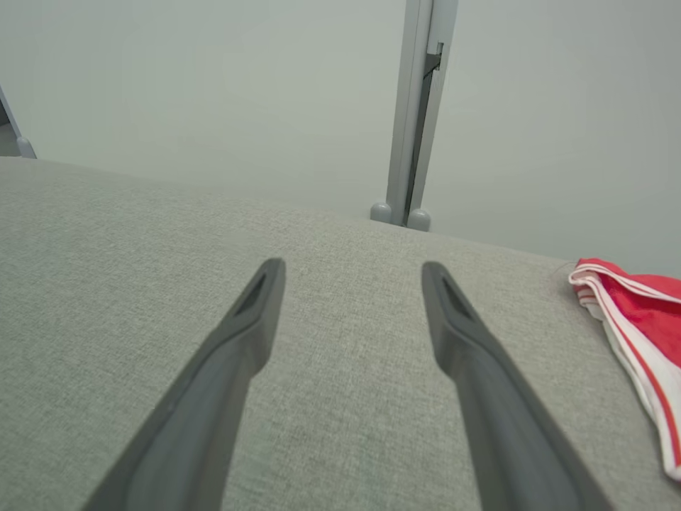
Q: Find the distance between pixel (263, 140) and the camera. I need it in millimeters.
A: Approx. 651 millimeters
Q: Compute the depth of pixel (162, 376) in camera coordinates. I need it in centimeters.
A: Approx. 18.1 centimeters
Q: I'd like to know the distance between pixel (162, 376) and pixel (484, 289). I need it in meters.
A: Approx. 0.216 meters
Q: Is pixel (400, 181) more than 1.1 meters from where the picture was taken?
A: No
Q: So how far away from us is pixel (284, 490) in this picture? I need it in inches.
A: Approx. 5.5 inches
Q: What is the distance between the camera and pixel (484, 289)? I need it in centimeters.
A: Approx. 25.4 centimeters
